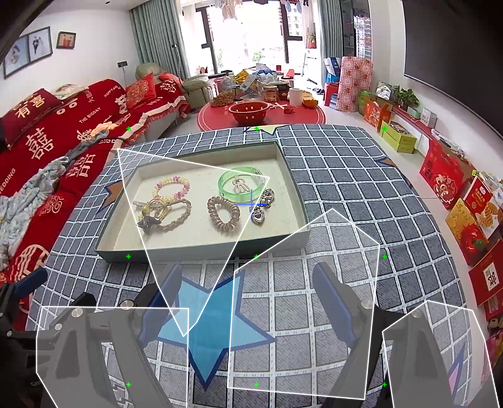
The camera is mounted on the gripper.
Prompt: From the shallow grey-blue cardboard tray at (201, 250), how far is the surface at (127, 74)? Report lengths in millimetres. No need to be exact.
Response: Approx. 3274 mm

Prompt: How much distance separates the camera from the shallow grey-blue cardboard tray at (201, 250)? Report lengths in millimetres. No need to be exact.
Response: Approx. 210 mm

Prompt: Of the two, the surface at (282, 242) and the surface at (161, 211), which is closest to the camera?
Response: The surface at (282, 242)

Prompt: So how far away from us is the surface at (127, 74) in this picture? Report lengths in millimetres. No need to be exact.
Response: Approx. 1935 mm

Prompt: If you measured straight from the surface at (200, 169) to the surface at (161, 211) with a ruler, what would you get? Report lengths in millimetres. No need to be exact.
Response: Approx. 118 mm

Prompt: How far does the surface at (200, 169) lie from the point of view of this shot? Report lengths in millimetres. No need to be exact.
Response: Approx. 358 mm

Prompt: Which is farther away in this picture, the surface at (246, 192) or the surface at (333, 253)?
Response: The surface at (246, 192)

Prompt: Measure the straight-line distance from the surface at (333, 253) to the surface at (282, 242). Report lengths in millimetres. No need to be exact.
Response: Approx. 68 mm

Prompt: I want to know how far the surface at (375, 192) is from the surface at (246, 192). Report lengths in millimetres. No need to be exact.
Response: Approx. 216 mm

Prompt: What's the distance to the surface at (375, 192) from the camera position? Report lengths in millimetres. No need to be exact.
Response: Approx. 271 mm

